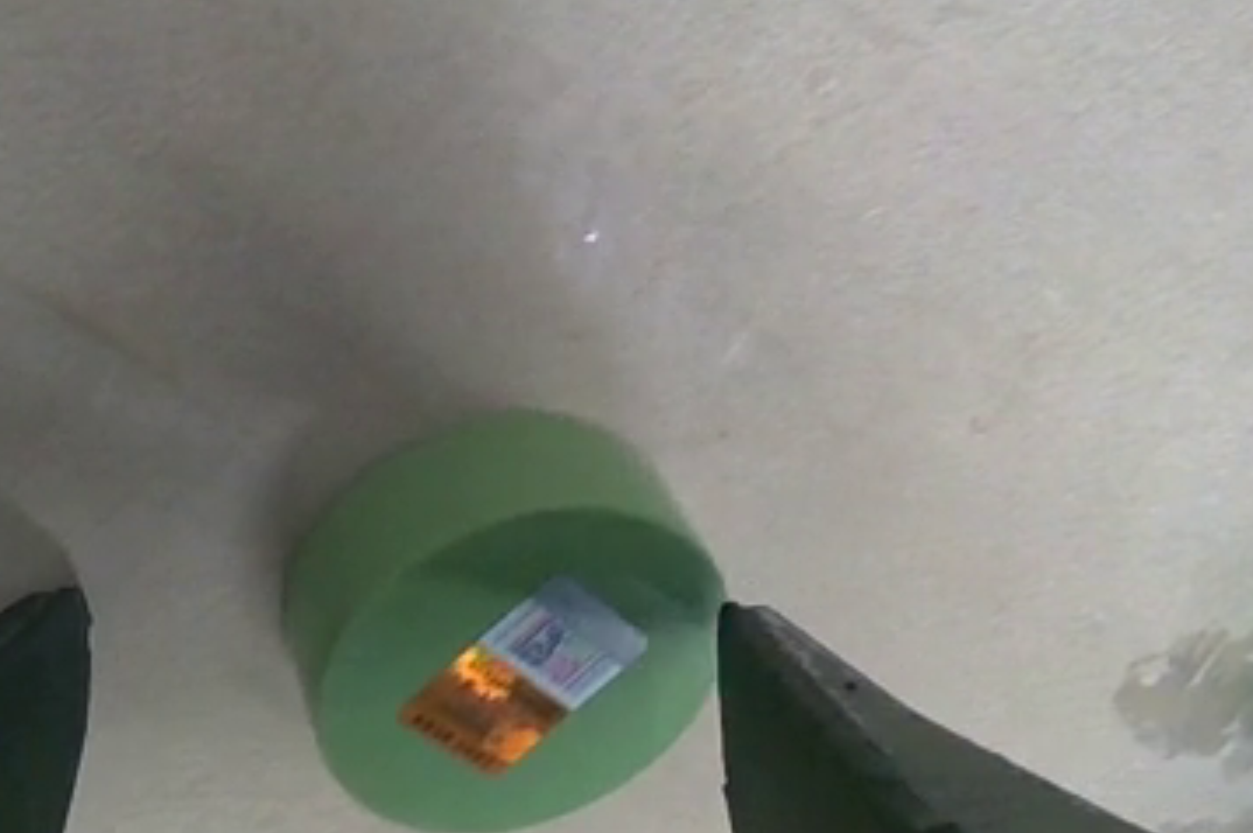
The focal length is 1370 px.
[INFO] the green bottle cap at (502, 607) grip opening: 4.5 cm
